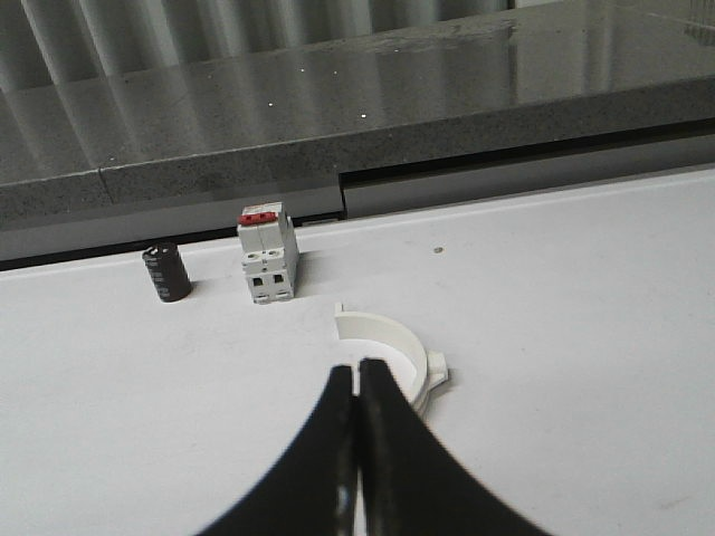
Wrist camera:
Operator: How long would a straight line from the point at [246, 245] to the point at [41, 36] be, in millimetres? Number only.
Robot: 839
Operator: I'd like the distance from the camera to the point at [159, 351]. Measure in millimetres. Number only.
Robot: 434
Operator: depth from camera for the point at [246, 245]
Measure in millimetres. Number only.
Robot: 459
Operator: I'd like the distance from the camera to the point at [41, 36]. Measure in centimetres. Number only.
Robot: 102.0
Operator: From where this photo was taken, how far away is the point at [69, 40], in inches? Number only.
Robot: 41.3
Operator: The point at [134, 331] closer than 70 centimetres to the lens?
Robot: yep
